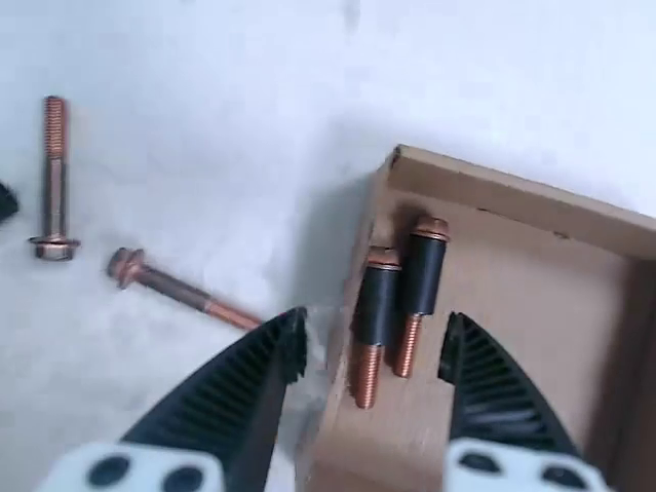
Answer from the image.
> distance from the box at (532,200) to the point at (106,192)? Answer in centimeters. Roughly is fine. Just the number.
18
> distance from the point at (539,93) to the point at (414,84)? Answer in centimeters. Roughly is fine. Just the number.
6
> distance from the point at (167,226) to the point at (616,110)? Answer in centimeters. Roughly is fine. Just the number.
21
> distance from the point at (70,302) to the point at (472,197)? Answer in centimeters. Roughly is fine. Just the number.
18
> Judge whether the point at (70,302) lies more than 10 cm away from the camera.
Yep
